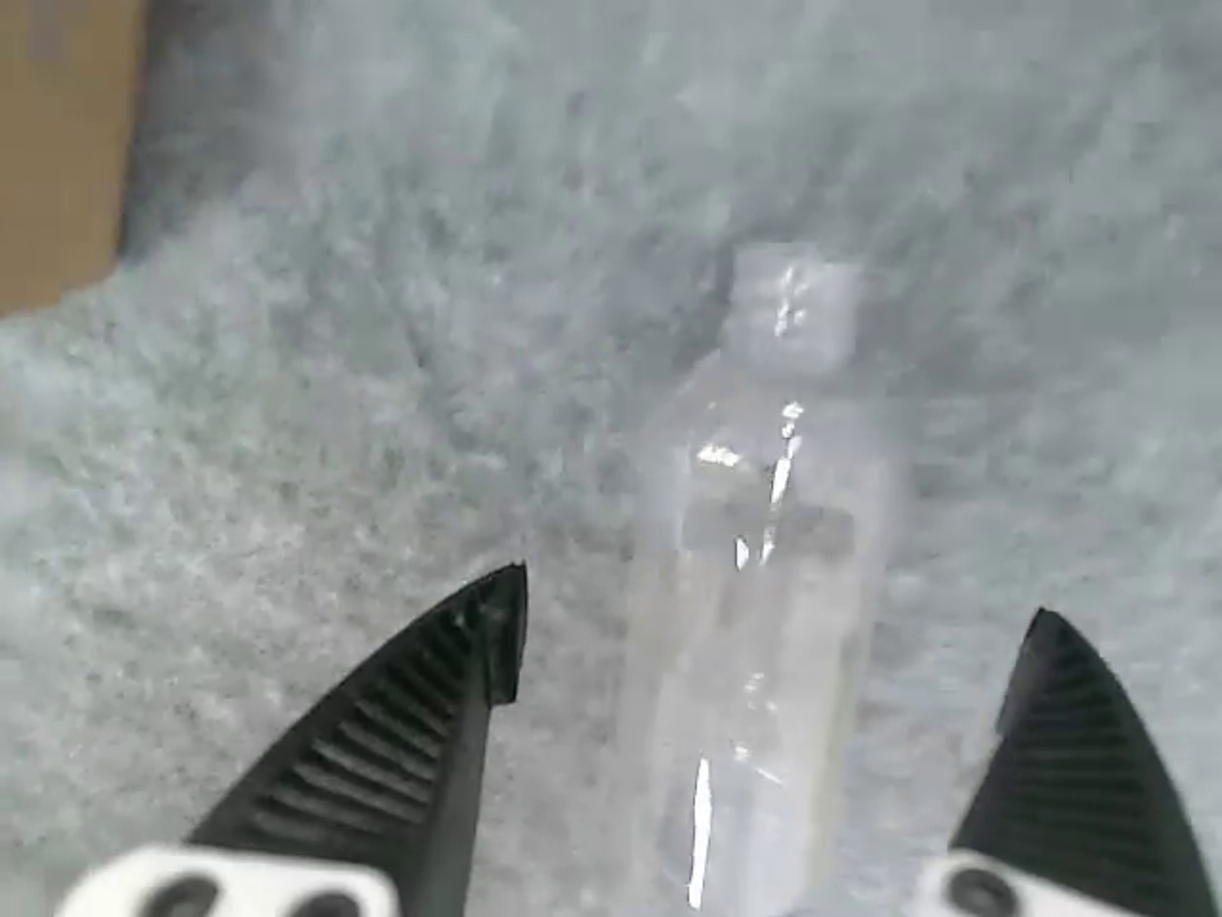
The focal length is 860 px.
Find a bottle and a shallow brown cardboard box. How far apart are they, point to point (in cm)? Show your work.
Bottle: pixel (770, 491), depth ≈ 16.0 cm
Shallow brown cardboard box: pixel (69, 52), depth ≈ 11.9 cm
Offset across the image ≈ 12.1 cm
Depth offset = 16.0 - 11.9 = 4.1 cm
Distance = √(offset across the image² + depth offset²) = √(12.1² + 4.1²) = 12.8 cm
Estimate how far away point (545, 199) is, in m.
0.14
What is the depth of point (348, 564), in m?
0.16
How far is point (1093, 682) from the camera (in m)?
0.10
